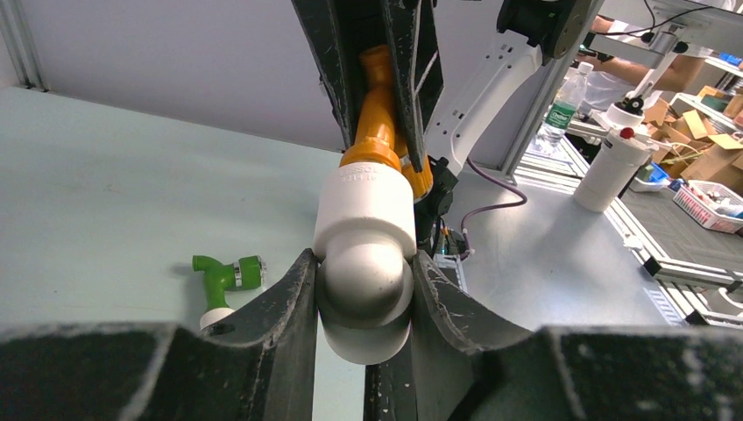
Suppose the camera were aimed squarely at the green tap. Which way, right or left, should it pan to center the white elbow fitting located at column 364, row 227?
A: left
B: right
B
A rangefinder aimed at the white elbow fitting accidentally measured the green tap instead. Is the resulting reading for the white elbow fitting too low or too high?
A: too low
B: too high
B
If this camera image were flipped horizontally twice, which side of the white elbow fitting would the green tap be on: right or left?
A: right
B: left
B
